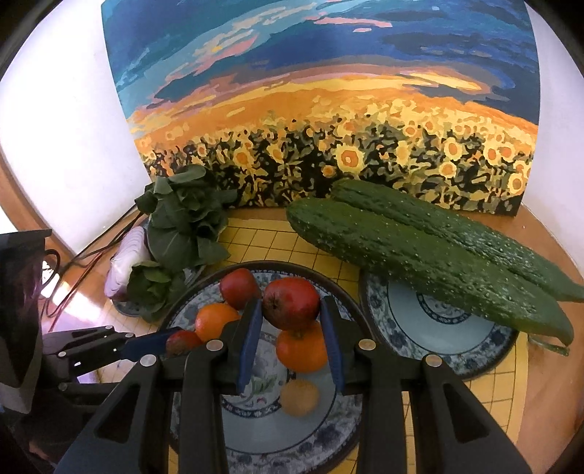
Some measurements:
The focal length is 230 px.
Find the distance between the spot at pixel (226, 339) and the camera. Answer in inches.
3.3
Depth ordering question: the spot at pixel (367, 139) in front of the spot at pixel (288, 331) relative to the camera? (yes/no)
no
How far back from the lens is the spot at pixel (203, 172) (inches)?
8.1
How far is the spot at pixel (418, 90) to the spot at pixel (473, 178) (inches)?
4.1
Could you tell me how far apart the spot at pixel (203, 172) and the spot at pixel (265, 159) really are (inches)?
2.6
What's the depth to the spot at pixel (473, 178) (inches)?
6.5
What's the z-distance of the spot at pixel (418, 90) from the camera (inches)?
5.2
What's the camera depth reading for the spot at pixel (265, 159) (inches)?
8.6
